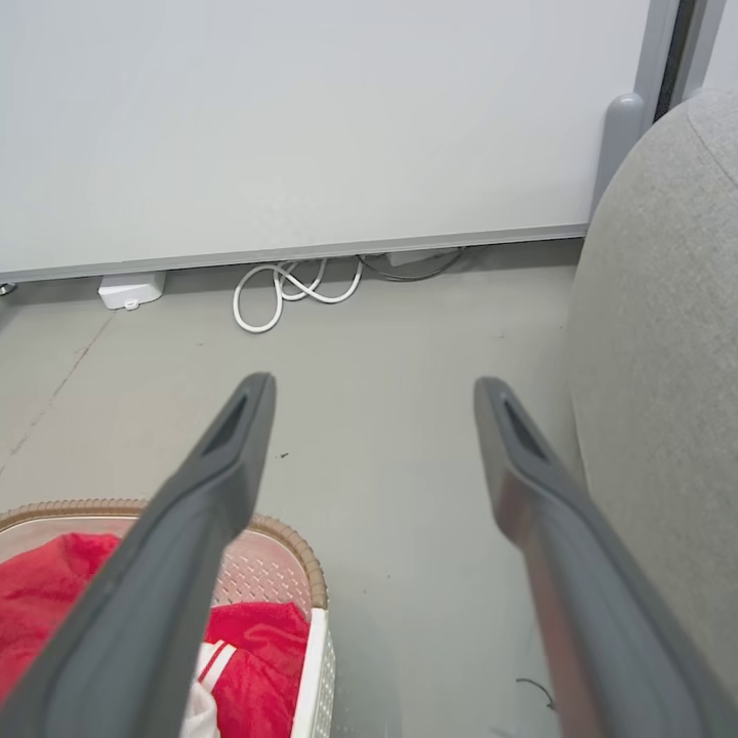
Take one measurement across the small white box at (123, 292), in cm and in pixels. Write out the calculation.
Physical span ~ 9.8 cm
Edge pixels: (99, 294), (162, 289)
Span in the image = sqrt((162 - 99)**2 + (294 - 289)**2) = 63 px
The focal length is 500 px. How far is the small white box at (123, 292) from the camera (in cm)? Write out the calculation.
Distance = focal length * physical span / span in the image = 500 * 9.8 / 63 = 77.8 cm
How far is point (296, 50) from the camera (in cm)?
53.4
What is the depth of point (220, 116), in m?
0.591
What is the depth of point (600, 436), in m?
0.330
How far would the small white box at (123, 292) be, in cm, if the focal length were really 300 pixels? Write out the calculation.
Distance = focal length * physical span / span in the image = 300 * 9.8 / 63 = 46.7 cm
